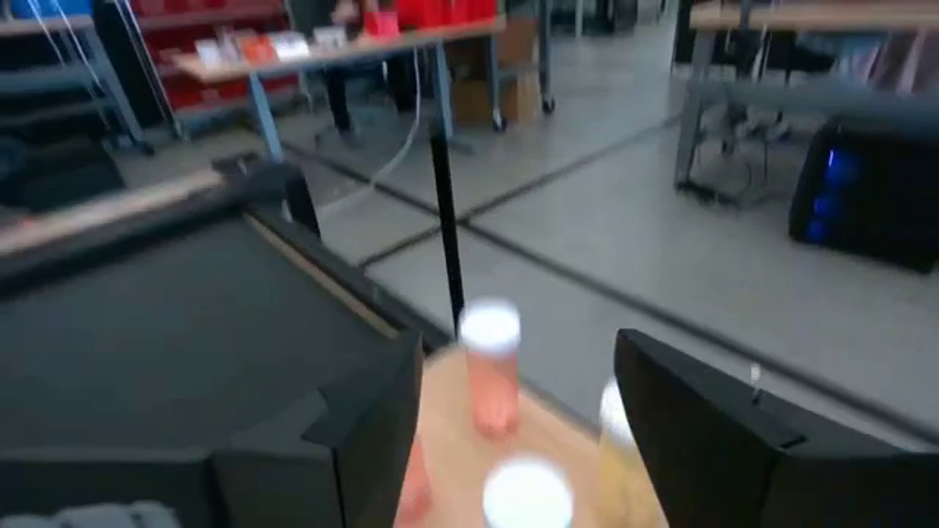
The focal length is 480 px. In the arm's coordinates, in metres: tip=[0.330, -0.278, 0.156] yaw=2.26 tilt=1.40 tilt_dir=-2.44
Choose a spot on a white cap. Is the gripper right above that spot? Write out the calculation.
White cap: pixel (525, 493)
Going straight down, the gripper lands at: (523, 501)
Offset right in the picture ≈ 0.001 m
Offset up in the picture ≈ 0.002 m
Picture right, in the arm's axes = (cos(yaw), sin(yaw)) = (cos(2.26), sin(2.26)) = (-0.636, 0.772)
Picture up, in the arm's axes = (-sin(yaw), cos(yaw)) = (-0.772, -0.636)
Move = offset right · picture right + offset up · picture up = 0.001 · (-0.636, 0.772) + 0.002 · (-0.772, -0.636) = (-0.002, -0.001) m
Target = tip + move = (0.330, -0.278) + (-0.002, -0.001) = (0.328, -0.279) m
Distance to move = √((-0.002)² + (-0.001)²) = 0.002 m
Lined up (within 0.02 m)? 0.002 < 0.02, so yes
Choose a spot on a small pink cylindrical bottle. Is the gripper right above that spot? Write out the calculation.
Small pink cylindrical bottle: pixel (490, 321)
Going straight down, the gripper lands at: (523, 501)
Offset right in the picture ≈ -0.007 m
Offset up in the picture ≈ 0.084 m
Picture right, in the arm's axes = (cos(yaw), sin(yaw)) = (cos(2.26), sin(2.26)) = (-0.636, 0.772)
Picture up, in the arm's axes = (-sin(yaw), cos(yaw)) = (-0.772, -0.636)
Move = offset right · picture right + offset up · picture up = -0.007 · (-0.636, 0.772) + 0.084 · (-0.772, -0.636) = (-0.060, -0.059) m
Target = tip + move = (0.330, -0.278) + (-0.060, -0.059) = (0.270, -0.337) m
Distance to move = √((-0.060)² + (-0.059)²) = 0.084 m
Lined up (within 0.02 m)? 0.084 ≥ 0.02, so no
